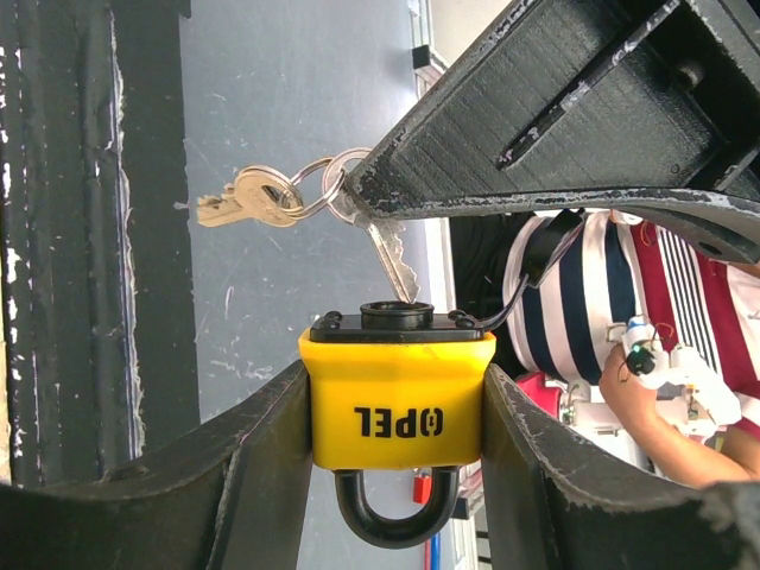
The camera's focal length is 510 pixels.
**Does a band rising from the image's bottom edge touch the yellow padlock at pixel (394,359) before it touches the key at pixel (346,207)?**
yes

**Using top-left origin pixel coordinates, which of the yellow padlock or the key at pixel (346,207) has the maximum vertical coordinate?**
the yellow padlock

